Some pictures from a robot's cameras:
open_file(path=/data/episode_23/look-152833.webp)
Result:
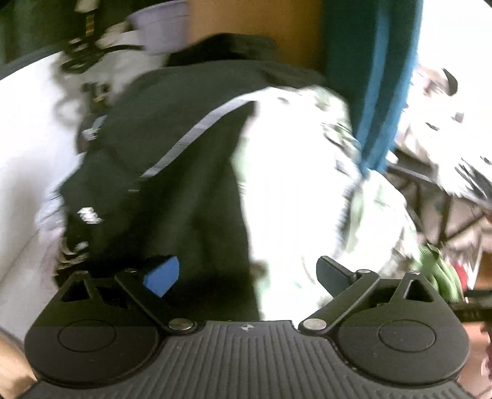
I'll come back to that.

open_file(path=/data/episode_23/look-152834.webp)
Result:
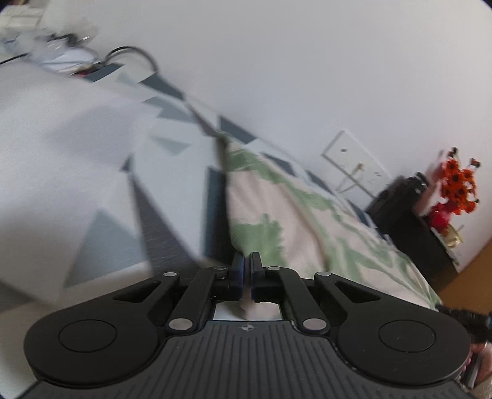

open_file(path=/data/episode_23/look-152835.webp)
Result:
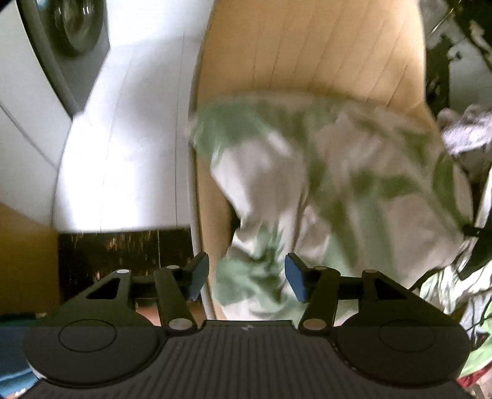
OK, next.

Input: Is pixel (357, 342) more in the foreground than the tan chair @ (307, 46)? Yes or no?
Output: Yes.
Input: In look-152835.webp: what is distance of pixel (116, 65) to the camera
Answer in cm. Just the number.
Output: 91.6
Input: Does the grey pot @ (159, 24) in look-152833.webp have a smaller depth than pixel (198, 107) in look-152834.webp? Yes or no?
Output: No.
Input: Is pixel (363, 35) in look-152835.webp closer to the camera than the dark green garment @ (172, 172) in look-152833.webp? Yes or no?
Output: No.
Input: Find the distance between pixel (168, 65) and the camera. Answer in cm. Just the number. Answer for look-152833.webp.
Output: 33.6
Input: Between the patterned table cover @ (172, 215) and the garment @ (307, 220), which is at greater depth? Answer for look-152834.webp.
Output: garment
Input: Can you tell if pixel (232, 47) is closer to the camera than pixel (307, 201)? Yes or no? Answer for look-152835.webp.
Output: No.
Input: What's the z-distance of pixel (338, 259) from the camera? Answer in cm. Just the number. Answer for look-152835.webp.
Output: 20.1
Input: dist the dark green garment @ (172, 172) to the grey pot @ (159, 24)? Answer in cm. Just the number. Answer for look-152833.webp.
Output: 65.0
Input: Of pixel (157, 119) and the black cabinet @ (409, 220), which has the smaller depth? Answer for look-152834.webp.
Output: pixel (157, 119)
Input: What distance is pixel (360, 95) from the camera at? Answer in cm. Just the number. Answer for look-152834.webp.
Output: 50.4
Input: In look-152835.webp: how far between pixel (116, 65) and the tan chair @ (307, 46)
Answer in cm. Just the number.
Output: 112.9
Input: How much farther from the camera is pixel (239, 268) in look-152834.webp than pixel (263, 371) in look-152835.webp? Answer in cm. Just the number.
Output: 7.4
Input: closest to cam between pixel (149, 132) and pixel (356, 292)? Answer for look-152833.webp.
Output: pixel (356, 292)
